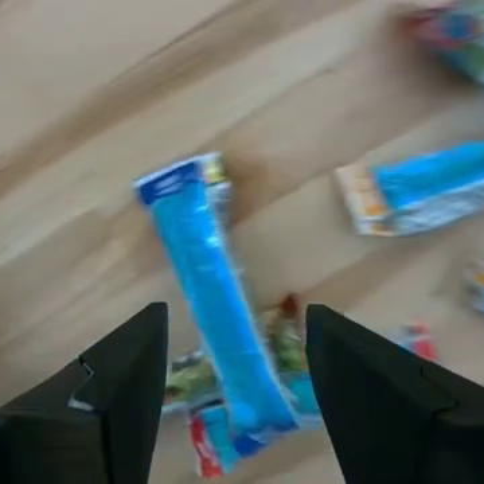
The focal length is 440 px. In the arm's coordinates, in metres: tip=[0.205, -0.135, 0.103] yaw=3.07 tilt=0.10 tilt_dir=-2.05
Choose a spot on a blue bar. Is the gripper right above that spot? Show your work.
Blue bar: pixel (214, 309)
Going straight down, the gripper lands at: (213, 240)
Error right in the picture ≈ 0.000 m
Error up in the picture ≈ -0.029 m
Picture right, in the arm's axes = (cos(yaw), sin(yaw)) = (cos(3.07), sin(3.07)) = (-0.997, 0.072)
Picture up, in the arm's axes = (-sin(yaw), cos(yaw)) = (-0.072, -0.997)
Move = error right * picture right + error up * picture up = 0.000 * (-0.997, 0.072) + (-0.029) * (-0.072, -0.997) = (0.002, 0.029) m
Target = tip + move = (0.205, -0.135) + (0.002, 0.029) = (0.207, -0.106) m
Length of the move = sqrt(0.002^2 + 0.029^2) = 0.029 m
Lined up (within 0.02 m)? 0.029 >= 0.02, so no
